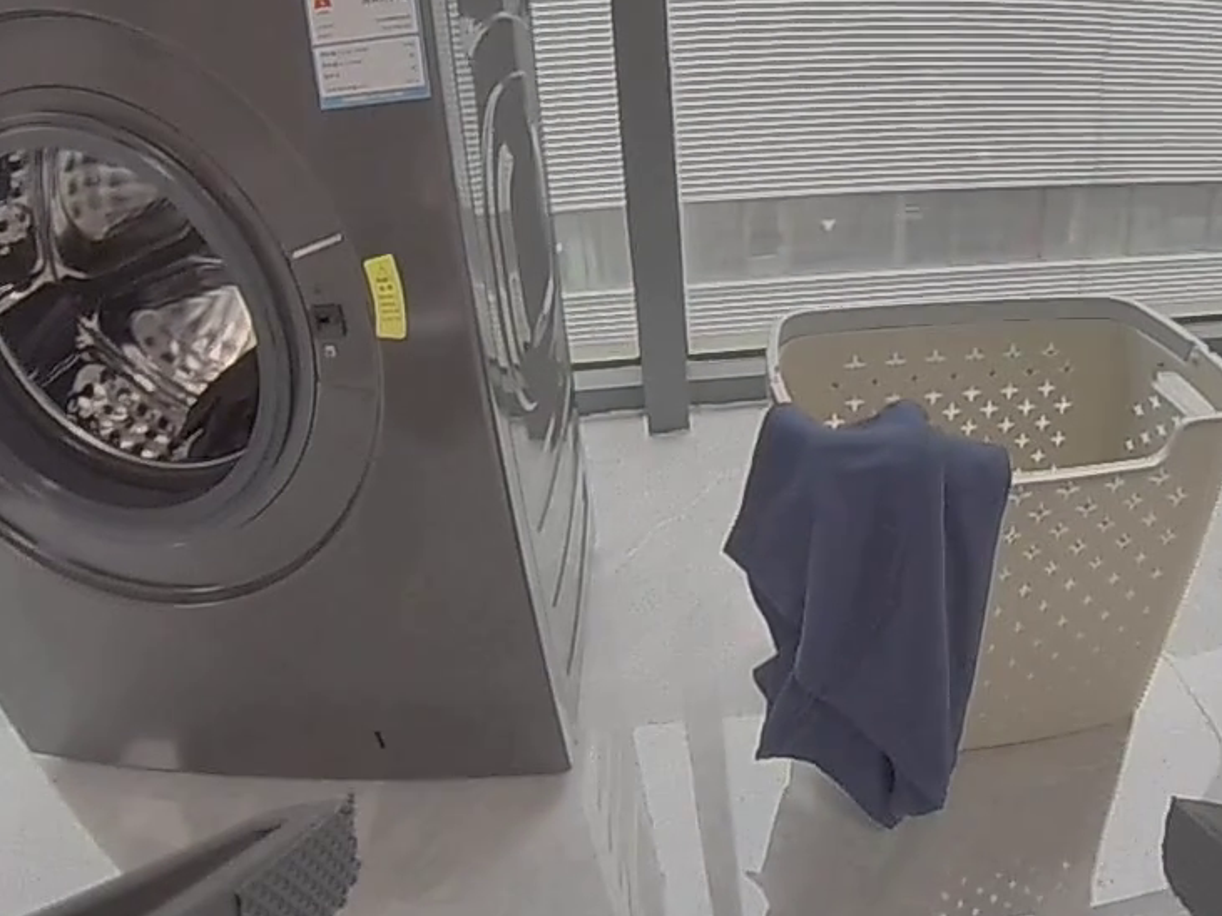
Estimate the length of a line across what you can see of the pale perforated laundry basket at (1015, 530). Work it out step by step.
Actual size ≈ 41.6 cm
Opposite edges: (1003, 301), (1026, 740)
Size in the image = √((1026 - 1003)² + (740 - 301)²) = 440 px
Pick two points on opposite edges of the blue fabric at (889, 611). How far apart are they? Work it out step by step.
Actual size ≈ 17.5 cm
Opposite edges: (749, 585), (982, 629)
Size in the image = √((982 - 749)² + (629 - 585)²) = 237 px
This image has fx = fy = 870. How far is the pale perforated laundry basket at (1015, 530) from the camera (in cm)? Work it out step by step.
Depth = focal length · actual size / size in the image = 870 · 41.6 / 440 = 82.3 cm
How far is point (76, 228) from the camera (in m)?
0.768
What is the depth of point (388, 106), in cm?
46.7
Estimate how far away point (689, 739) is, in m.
0.786
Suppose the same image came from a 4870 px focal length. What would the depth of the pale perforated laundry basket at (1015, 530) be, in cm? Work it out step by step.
Depth = focal length · actual size / size in the image = 4870 · 41.6 / 440 = 460.4 cm
